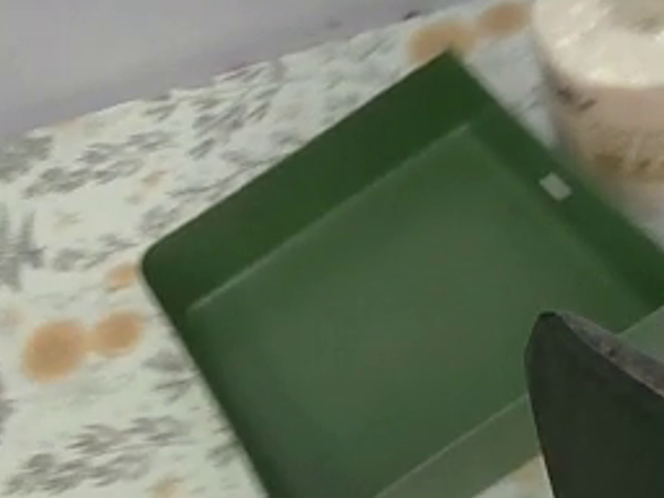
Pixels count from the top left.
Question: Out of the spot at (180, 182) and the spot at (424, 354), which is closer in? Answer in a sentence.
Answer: Of the spot at (180, 182) and the spot at (424, 354), the shallower in depth is the spot at (424, 354).

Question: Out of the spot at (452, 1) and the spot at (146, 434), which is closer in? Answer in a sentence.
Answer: Of the spot at (452, 1) and the spot at (146, 434), the shallower in depth is the spot at (146, 434).

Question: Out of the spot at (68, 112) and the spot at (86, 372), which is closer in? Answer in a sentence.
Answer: Of the spot at (68, 112) and the spot at (86, 372), the shallower in depth is the spot at (86, 372).

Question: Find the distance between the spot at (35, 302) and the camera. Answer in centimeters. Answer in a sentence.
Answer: In this image, the depth of the spot at (35, 302) is roughly 59.7 cm.

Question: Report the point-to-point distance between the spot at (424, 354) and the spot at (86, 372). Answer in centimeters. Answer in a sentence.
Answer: The straight-line distance between the spot at (424, 354) and the spot at (86, 372) is 18.9 cm.

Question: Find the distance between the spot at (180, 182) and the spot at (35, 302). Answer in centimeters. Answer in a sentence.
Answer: The vector from the spot at (180, 182) to the spot at (35, 302) has a length of 11.3 cm.

